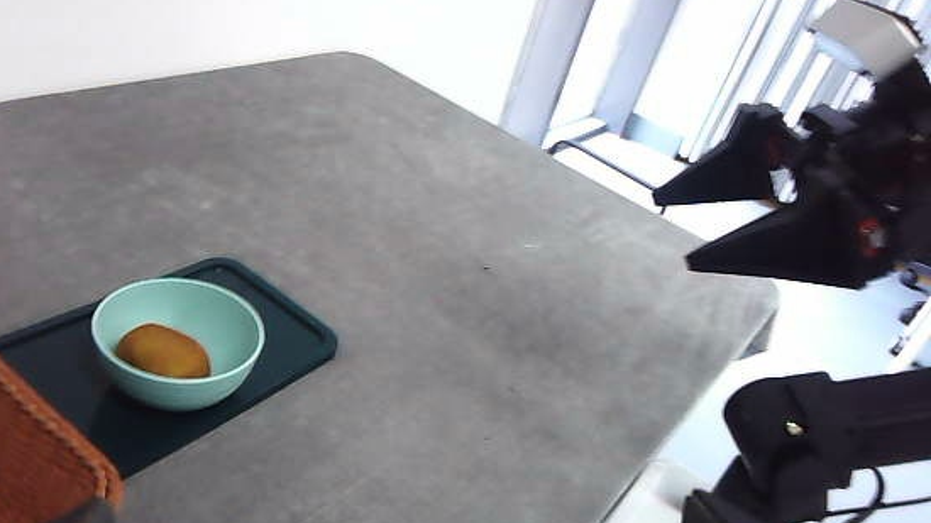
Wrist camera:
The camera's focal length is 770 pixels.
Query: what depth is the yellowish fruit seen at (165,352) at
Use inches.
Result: Approximately 21.6 in.
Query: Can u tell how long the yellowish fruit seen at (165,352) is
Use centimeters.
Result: 6.5 cm end to end.
